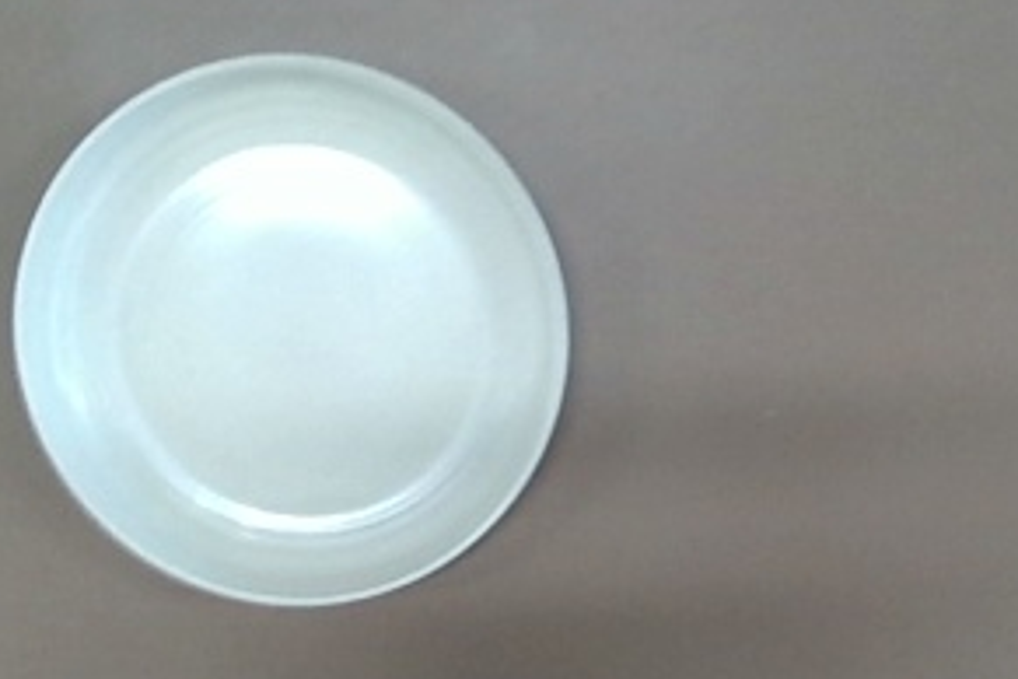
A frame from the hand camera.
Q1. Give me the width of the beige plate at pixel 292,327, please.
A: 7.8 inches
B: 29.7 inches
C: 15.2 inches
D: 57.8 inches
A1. A

